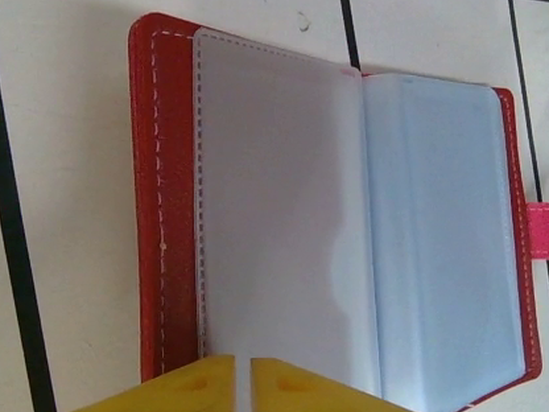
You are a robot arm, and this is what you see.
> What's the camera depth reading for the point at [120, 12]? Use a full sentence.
Measured from the camera, the point at [120, 12] is 10.6cm away.
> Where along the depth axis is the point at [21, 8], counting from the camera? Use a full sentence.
The depth of the point at [21, 8] is 9.3cm.
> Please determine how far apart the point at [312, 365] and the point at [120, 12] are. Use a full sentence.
The distance from the point at [312, 365] to the point at [120, 12] is 8.8cm.
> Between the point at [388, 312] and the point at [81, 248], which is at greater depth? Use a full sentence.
Depth comparison of the point at [388, 312] and the point at [81, 248]: the farther is the point at [388, 312].
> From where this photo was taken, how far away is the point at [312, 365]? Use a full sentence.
The camera's distance to the point at [312, 365] comes out to 12.1cm.
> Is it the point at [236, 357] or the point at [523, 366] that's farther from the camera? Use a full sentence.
Of the point at [236, 357] and the point at [523, 366], the more remote from the camera is the point at [523, 366].
